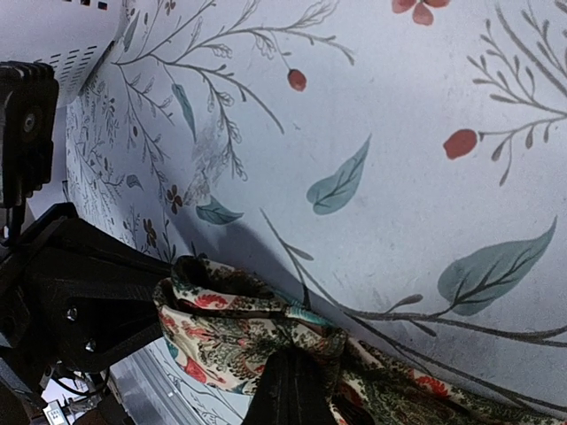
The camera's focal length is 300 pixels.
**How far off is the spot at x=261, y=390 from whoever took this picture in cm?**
The spot at x=261, y=390 sits about 7.0 cm away.

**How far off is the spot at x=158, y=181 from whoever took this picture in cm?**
The spot at x=158, y=181 sits about 15.5 cm away.

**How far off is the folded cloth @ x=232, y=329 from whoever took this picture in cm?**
The folded cloth @ x=232, y=329 sits about 8.9 cm away.

